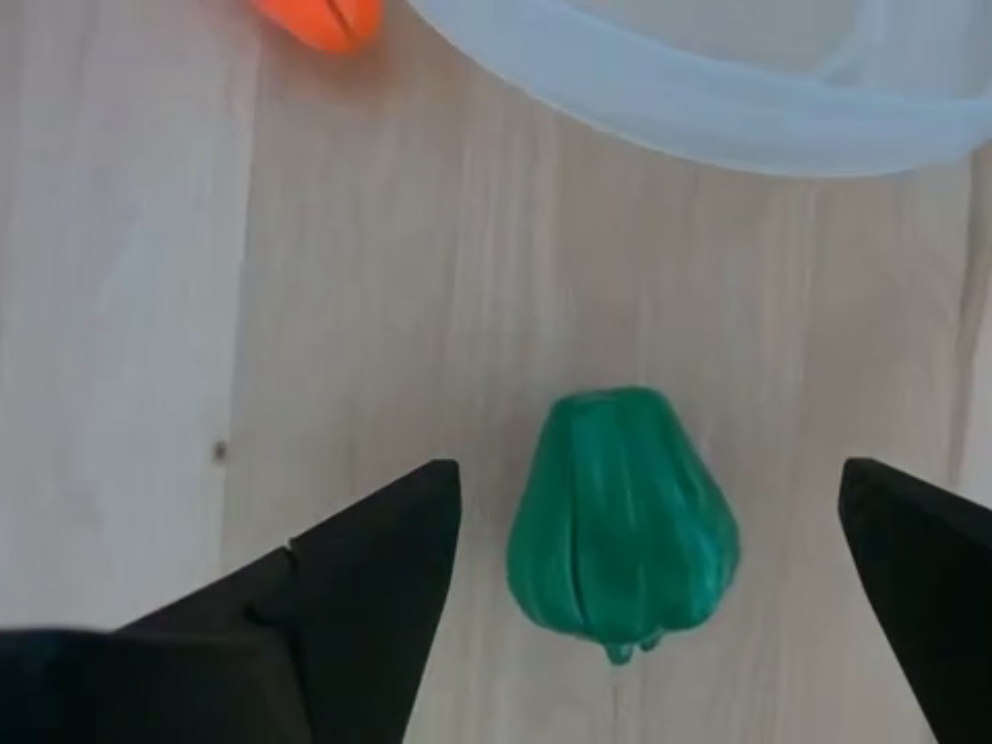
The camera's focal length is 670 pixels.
Input: Ignore everything else; how wide is the green pepper, in inches? Format: JSON
Output: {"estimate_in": 1.9}
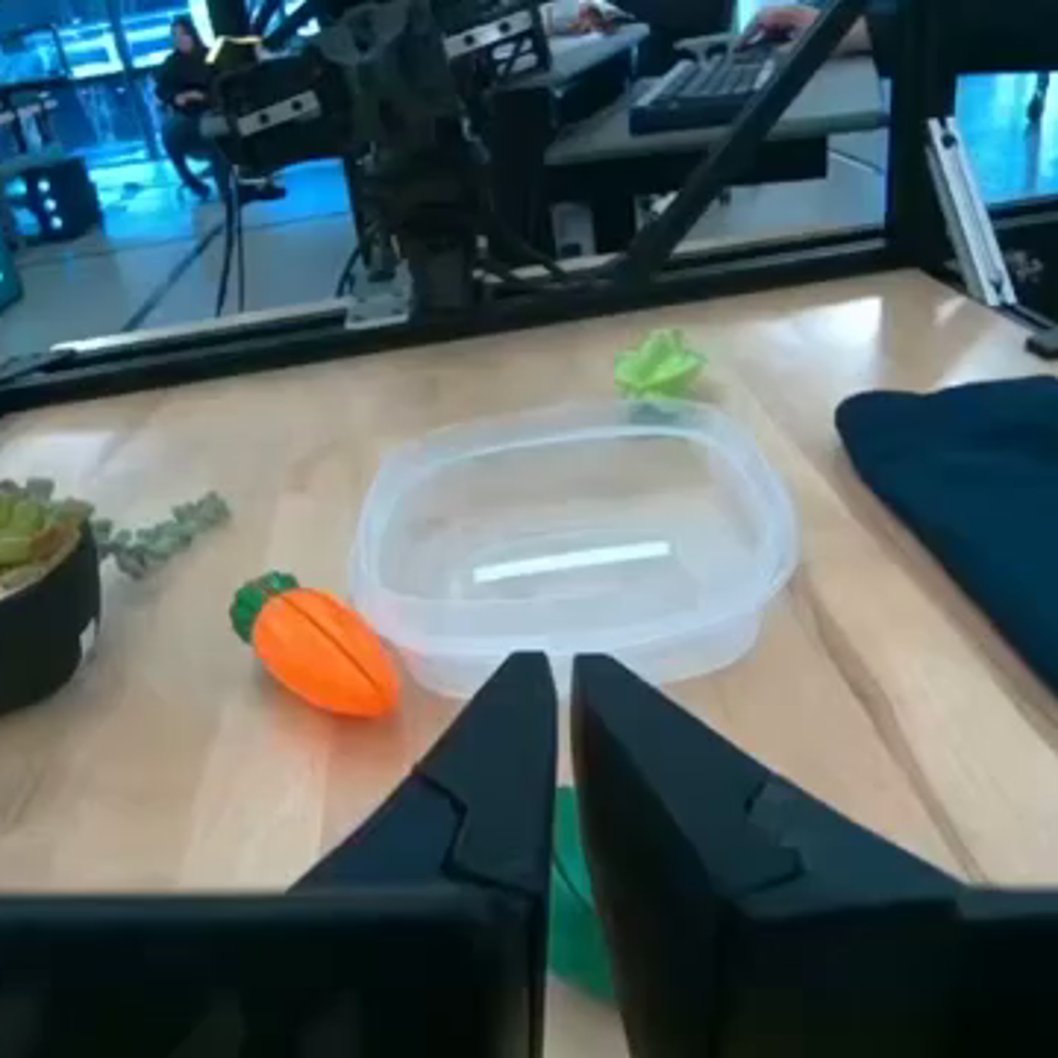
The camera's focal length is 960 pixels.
Input: Ignore everything else; how wide is the carrot, in inches? Format: JSON
Output: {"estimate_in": 1.5}
